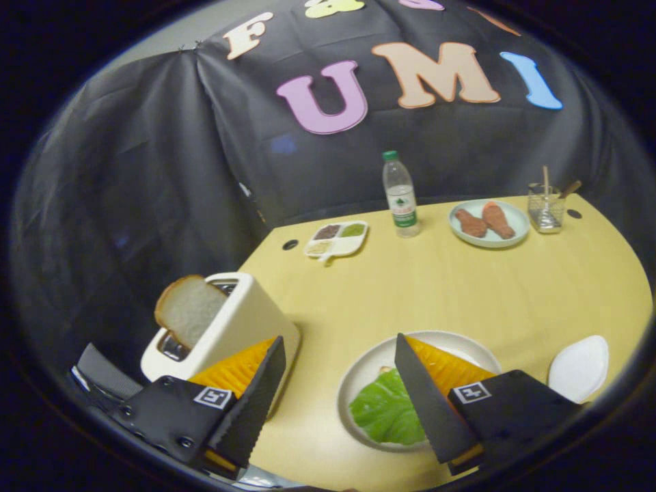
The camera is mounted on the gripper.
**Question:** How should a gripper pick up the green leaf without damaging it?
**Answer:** Grip it lightly near its edge and lift slowly so it doesn't tear or crush.

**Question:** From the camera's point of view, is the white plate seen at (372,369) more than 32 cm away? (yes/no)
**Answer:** no

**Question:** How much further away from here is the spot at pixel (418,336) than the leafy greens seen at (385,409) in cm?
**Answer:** 7.7 cm

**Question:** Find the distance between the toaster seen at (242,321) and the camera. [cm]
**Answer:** 23.1 cm

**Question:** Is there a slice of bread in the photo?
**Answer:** Yes, there is.

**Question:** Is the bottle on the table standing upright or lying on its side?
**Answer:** The bottle is standing upright.

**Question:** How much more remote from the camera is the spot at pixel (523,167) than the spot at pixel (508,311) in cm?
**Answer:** 26.3 cm

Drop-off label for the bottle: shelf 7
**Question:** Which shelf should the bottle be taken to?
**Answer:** The bottle should go to shelf 7.

